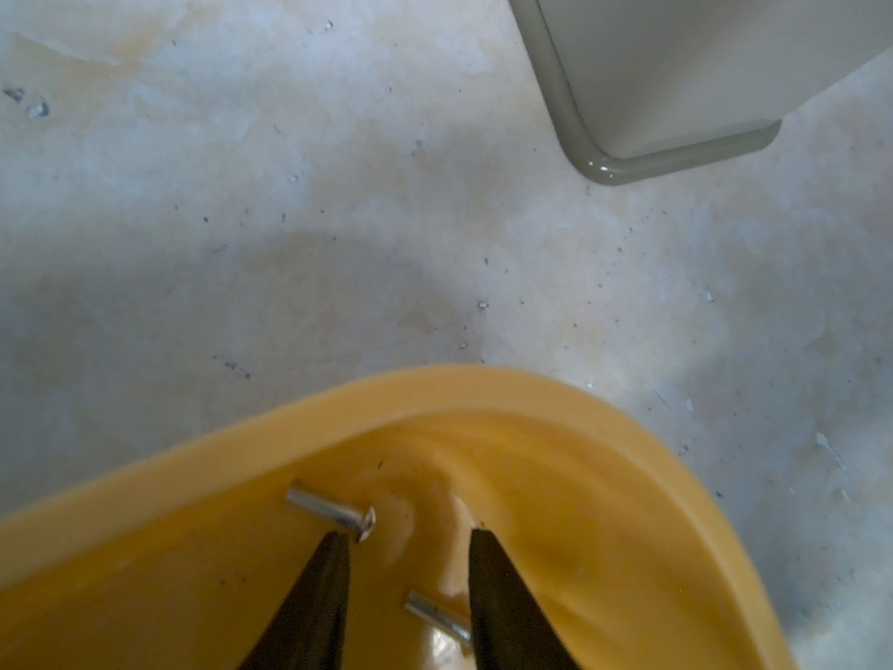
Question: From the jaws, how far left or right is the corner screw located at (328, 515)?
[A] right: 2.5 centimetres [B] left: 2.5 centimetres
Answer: [B]

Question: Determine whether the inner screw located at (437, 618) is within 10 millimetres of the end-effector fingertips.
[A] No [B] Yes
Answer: [A]

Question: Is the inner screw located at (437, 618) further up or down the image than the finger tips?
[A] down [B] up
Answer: [A]

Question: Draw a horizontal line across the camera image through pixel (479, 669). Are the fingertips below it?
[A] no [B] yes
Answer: [A]

